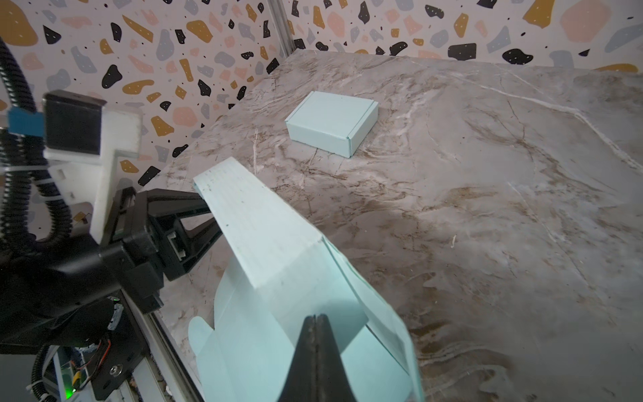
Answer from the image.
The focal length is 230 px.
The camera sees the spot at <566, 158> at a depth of 30.8 cm.
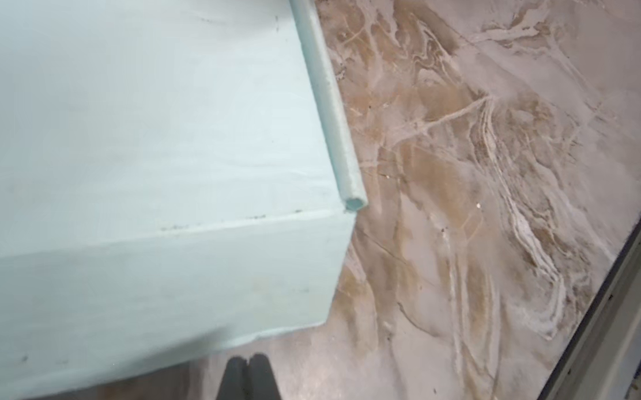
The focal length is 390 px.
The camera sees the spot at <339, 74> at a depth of 17.7 cm.
